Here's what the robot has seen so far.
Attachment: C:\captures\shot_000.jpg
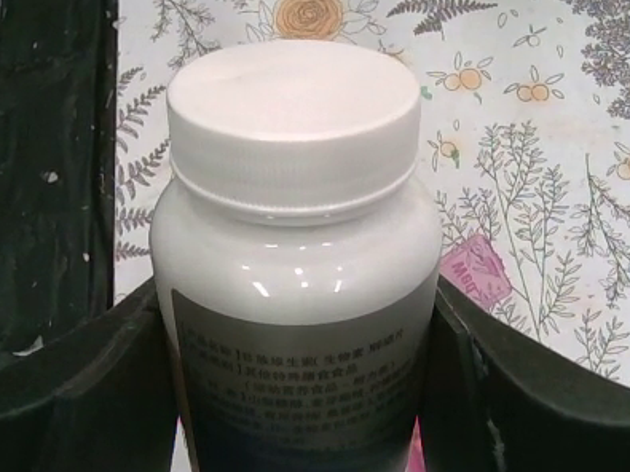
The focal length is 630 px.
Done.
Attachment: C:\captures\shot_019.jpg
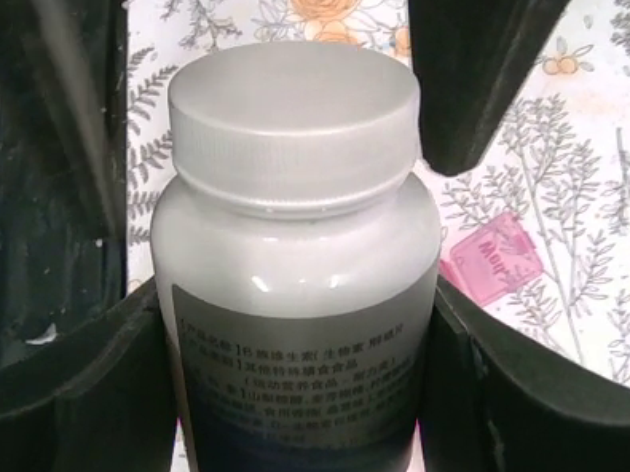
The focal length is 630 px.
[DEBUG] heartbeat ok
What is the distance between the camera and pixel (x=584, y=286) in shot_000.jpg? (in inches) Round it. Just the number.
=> 12
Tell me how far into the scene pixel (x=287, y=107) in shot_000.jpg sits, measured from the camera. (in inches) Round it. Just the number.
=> 3
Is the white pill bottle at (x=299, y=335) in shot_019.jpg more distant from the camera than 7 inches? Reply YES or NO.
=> NO.
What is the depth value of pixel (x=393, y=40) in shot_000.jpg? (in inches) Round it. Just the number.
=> 13
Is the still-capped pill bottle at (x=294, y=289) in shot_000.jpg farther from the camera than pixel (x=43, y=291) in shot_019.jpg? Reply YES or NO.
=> NO.
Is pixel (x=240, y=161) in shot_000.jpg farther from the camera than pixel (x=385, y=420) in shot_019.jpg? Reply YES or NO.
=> NO.
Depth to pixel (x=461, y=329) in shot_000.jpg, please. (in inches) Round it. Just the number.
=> 4
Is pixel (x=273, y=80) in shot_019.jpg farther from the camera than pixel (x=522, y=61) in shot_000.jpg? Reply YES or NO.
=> NO.
